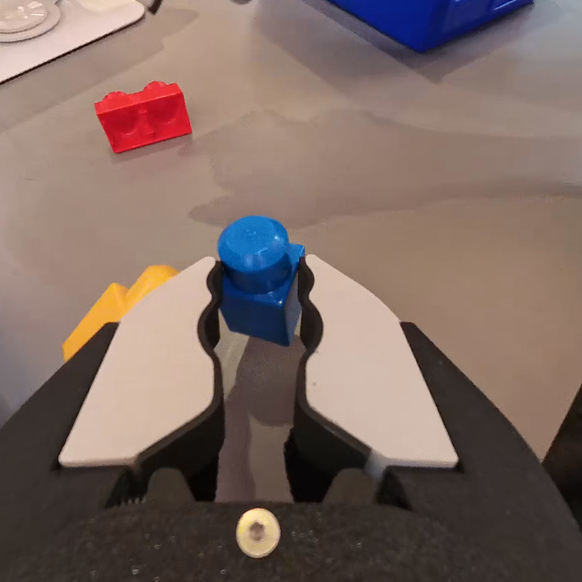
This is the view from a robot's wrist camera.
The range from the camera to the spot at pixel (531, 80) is 33.1 cm.
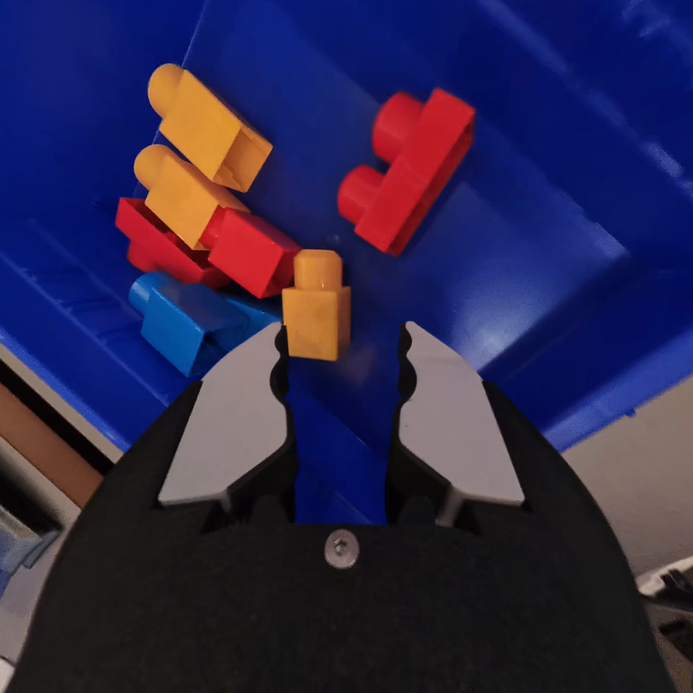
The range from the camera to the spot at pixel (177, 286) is 15.4 cm.
